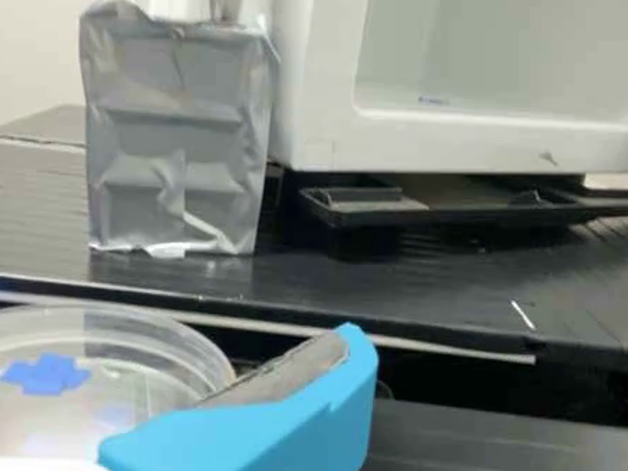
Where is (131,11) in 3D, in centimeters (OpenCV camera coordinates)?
(-8.3, -10.1, 27.7)

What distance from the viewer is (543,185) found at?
0.478m

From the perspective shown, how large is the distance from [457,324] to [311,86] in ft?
0.487

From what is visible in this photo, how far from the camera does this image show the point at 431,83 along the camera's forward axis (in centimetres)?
68.9

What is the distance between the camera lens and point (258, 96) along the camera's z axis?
30.0 centimetres

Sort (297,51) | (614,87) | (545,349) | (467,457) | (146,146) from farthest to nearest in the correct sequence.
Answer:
(614,87), (297,51), (146,146), (545,349), (467,457)

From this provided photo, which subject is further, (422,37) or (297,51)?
(422,37)

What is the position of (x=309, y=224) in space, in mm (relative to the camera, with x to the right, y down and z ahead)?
(-3, -7, 387)

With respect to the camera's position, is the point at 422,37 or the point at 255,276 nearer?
the point at 255,276

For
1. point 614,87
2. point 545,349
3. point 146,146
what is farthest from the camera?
point 614,87

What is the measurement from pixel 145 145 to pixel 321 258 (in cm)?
11.1

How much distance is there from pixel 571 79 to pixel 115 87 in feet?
1.328

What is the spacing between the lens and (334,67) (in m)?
0.337

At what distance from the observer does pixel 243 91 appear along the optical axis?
0.298 meters

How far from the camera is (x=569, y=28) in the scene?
0.547 metres

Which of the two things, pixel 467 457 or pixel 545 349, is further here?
pixel 545 349

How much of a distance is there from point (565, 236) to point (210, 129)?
26.5 centimetres

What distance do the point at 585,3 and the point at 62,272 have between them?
474 millimetres

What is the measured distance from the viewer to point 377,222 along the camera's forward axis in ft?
1.085

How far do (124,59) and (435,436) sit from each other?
21.4 cm

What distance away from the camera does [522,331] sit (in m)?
0.276

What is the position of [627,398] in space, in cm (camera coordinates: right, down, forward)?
(26.8, 14.2, 54.8)

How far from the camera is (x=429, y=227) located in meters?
0.412
